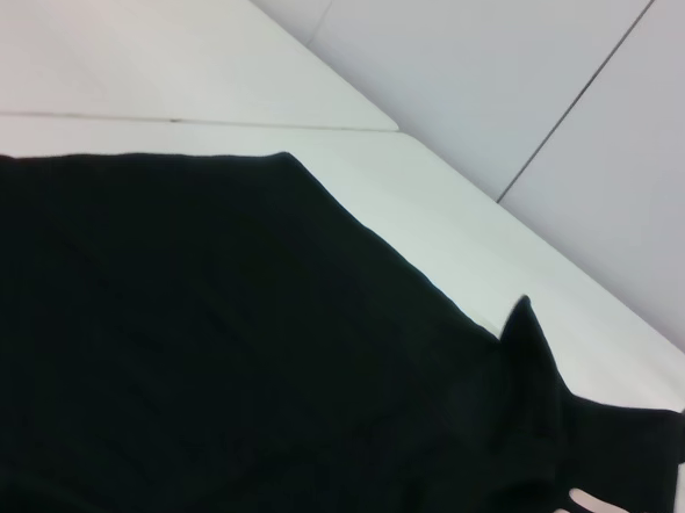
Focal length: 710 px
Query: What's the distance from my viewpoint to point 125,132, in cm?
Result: 54.7 cm
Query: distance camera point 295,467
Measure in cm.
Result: 35.3 cm
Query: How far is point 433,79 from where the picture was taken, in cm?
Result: 102.6 cm
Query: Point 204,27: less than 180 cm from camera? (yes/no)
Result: yes
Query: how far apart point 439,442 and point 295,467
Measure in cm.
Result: 10.8 cm
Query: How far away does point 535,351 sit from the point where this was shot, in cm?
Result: 53.8 cm
